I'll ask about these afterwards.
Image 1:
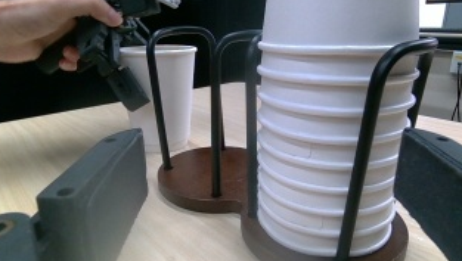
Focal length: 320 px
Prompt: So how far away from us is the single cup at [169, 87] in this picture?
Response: Maybe 32.7 cm.

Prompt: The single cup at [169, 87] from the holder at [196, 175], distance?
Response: Roughly 10.4 cm in a straight line.

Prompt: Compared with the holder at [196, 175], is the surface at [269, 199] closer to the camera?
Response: yes

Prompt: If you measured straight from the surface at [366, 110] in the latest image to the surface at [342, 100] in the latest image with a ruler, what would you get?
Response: Roughly 1.2 cm.

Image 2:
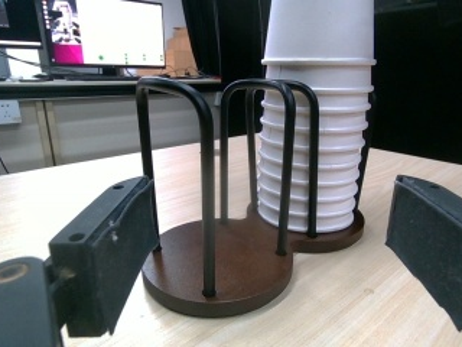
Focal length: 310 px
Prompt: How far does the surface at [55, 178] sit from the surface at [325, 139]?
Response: It comes to 34.8 cm.

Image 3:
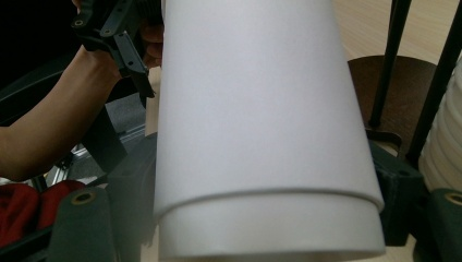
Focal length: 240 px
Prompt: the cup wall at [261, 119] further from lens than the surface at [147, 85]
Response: no

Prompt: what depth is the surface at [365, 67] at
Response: 23.5 cm from the camera.

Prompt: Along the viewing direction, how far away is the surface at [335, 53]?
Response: The depth is 6.8 cm.

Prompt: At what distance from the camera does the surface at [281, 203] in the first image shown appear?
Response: Roughly 17.9 cm from the viewpoint.

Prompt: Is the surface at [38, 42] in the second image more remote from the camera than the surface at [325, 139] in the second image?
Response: yes

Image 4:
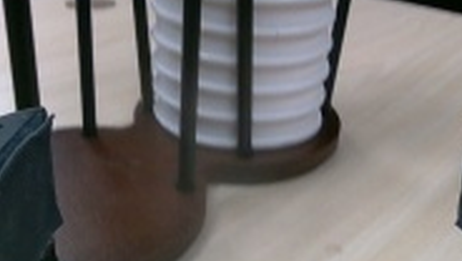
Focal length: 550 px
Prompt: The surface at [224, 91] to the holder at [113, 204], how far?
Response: That's roughly 6.7 cm.

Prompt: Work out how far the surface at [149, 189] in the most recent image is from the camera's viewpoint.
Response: It's 22.0 cm away.

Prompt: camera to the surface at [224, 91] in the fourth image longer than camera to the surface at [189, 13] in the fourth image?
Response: yes

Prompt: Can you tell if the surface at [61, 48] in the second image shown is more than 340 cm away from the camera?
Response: no

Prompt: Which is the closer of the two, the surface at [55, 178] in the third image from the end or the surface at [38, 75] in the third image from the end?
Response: It looks like the surface at [55, 178] in the third image from the end is nearer.

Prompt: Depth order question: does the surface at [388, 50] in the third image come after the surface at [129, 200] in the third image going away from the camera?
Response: yes

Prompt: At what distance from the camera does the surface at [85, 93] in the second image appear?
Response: Roughly 132.6 cm from the viewpoint.

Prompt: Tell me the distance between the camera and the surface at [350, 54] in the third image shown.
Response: Close to 27.7 cm.

